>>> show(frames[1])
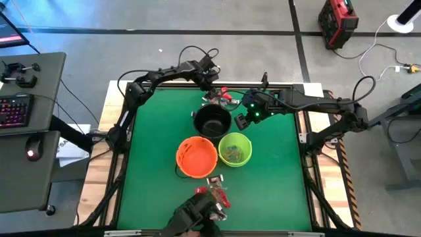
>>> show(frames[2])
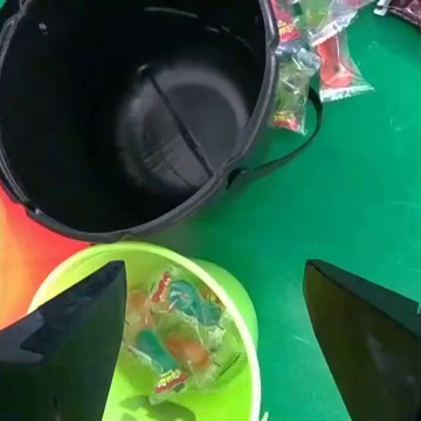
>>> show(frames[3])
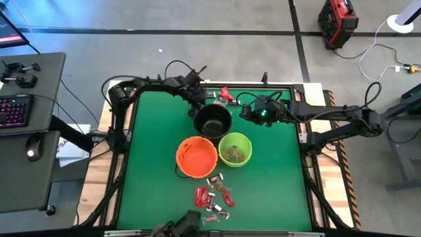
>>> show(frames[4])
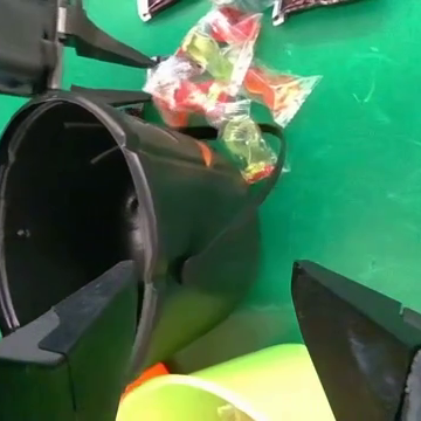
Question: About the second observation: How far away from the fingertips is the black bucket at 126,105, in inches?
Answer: Measured from the fingertips, the black bucket at 126,105 is 10.1in away.

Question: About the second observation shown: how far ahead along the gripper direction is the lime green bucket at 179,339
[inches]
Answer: Along the gripper's pointing direction, the lime green bucket at 179,339 lies ahead of the fingertips by 5.7in.

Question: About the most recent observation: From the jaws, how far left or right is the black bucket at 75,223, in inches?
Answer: For the fingers to line up with the black bucket at 75,223, the hand should shift 4.0in to the left.

